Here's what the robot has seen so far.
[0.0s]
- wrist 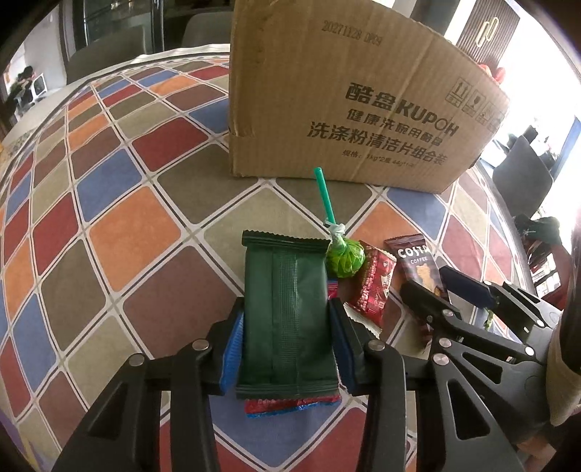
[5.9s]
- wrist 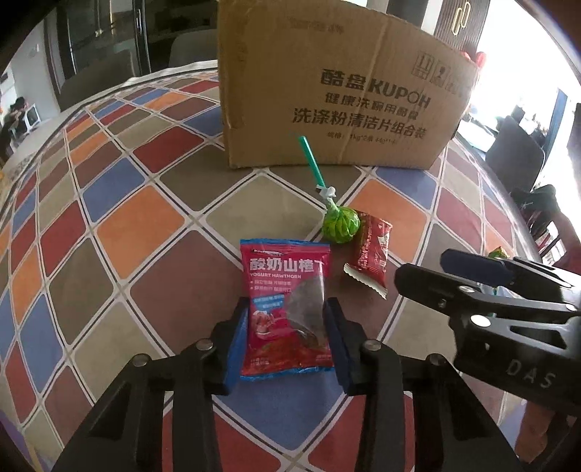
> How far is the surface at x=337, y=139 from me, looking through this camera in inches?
Around 6.7 inches
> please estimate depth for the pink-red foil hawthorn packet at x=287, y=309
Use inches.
Around 4.5 inches
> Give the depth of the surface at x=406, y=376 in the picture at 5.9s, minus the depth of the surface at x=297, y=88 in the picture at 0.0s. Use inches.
-1.5 inches
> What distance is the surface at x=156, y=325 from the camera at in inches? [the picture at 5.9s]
Around 4.5 inches
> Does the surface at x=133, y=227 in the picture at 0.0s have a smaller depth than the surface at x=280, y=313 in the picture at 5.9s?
No
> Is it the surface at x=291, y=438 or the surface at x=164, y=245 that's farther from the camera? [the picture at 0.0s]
The surface at x=164, y=245
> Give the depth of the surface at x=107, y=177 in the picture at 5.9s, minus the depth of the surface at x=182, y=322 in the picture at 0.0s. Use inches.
2.2 inches
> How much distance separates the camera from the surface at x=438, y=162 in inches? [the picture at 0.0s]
Around 6.3 inches
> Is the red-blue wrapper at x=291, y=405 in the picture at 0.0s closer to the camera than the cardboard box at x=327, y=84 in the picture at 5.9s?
Yes
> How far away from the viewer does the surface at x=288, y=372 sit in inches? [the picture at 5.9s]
Around 4.1 inches
